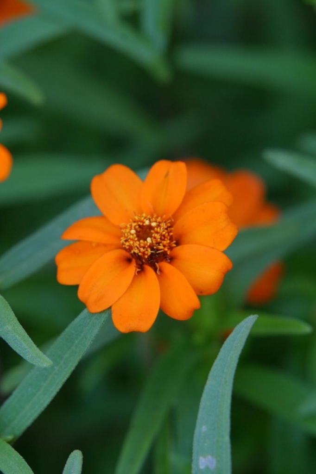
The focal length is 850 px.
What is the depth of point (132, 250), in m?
0.192
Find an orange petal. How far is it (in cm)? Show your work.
Location: (138, 303)
Opposite edges: (124, 332), (153, 271)
Size in the image = √((153 - 124)² + (332 - 271)²) = 68 px
True size ≈ 1.4 cm
Depth = focal length × true size / size in the image = 850 × 1.4 / 68 = 17.5 cm
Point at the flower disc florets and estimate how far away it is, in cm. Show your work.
Location: (148, 240)
Opposite edges: (134, 217), (162, 260)
Size in the image = √((162 - 134)² + (260 - 217)²) = 51 px
True size ≈ 1.2 cm
Depth = focal length × true size / size in the image = 850 × 1.2 / 51 = 20.0 cm
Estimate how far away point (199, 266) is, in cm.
18.2
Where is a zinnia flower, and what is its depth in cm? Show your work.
Location: (148, 245)
Opposite edges: (79, 294), (228, 191)
Size in the image = √((228 - 79)² + (294 - 191)²) = 181 px
True size ≈ 4.0 cm
Depth = focal length × true size / size in the image = 850 × 4.0 / 181 = 18.8 cm
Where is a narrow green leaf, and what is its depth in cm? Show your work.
Location: (270, 324)
Opposite edges: (226, 319), (312, 329)
Size in the image = √((312 - 226)² + (329 - 319)²) = 87 px
True size ≈ 2.1 cm
Depth = focal length × true size / size in the image = 850 × 2.1 / 87 = 20.5 cm
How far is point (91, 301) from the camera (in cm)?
17.9
